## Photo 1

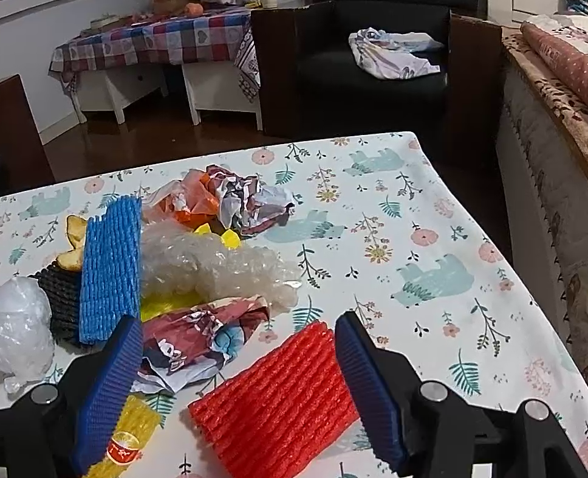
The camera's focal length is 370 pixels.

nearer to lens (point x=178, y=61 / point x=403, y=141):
point x=403, y=141
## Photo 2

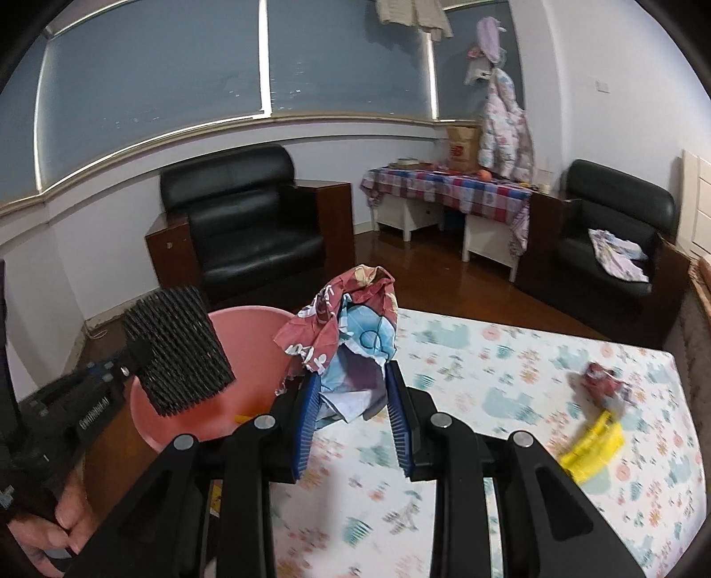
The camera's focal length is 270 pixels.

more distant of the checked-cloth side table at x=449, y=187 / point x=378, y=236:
point x=378, y=236
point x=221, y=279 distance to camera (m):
0.976
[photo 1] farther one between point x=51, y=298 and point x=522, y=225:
point x=522, y=225
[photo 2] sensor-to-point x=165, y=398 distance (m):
0.158
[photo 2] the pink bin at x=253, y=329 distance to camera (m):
0.349
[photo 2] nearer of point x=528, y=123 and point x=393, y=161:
point x=528, y=123
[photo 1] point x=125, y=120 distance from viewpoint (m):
1.901
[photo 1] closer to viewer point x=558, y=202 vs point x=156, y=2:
point x=558, y=202
